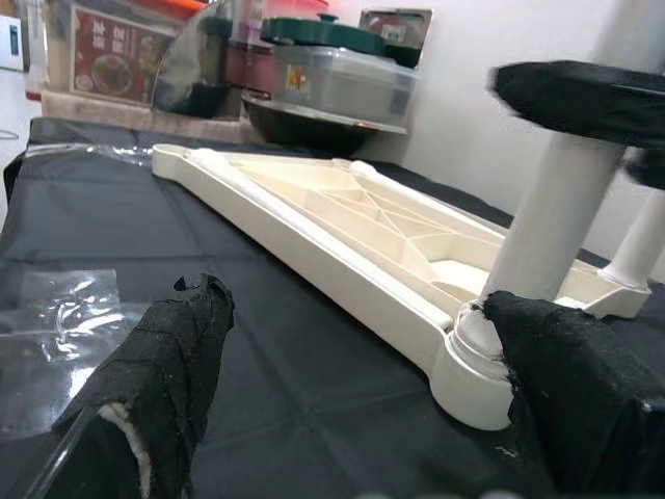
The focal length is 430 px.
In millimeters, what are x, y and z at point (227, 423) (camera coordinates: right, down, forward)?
(-54, 89, 210)

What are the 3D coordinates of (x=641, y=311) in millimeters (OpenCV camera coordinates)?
(360, 78, 490)

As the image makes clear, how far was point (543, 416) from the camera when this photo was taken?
0.078m

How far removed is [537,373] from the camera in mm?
81

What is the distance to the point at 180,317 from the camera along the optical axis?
0.078 metres

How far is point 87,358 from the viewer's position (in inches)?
9.05

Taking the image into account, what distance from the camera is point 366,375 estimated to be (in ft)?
0.885

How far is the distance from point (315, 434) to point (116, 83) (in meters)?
1.043

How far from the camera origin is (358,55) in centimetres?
89.4

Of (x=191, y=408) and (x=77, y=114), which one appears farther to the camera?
(x=77, y=114)

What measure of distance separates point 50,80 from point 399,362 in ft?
3.515

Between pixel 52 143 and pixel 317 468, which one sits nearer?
pixel 317 468

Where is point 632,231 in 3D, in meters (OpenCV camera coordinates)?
(0.325, -0.015, 0.457)

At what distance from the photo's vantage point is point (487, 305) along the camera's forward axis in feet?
0.356

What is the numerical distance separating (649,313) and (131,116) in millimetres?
1076

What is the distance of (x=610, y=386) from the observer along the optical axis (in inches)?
2.51

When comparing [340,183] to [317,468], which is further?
[340,183]

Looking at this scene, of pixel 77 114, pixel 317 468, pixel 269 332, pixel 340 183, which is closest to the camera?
pixel 317 468

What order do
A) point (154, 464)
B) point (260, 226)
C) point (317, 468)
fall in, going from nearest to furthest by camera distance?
point (154, 464)
point (317, 468)
point (260, 226)

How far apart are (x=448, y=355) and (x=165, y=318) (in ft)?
0.653

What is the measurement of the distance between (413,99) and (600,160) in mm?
891

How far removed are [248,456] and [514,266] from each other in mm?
152

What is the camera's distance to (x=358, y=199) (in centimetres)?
62.0
